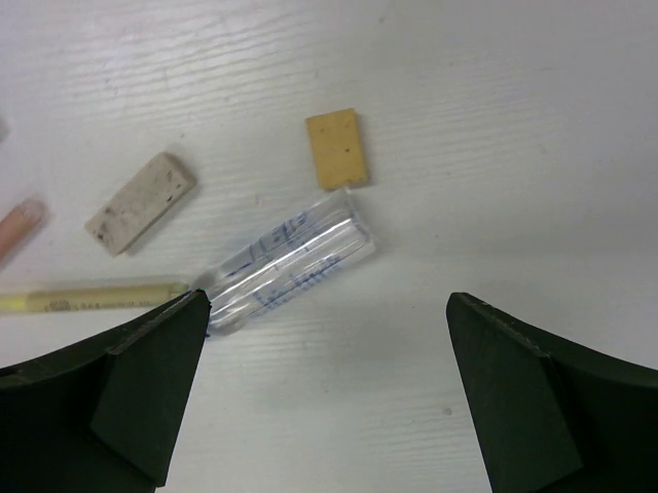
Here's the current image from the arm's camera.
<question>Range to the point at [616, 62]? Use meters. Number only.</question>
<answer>0.175</answer>
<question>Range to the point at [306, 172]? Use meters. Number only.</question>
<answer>0.191</answer>
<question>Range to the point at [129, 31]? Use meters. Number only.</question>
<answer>0.182</answer>
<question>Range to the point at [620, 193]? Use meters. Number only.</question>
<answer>0.186</answer>
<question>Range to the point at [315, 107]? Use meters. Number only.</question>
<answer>0.185</answer>
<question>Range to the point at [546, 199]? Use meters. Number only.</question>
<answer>0.189</answer>
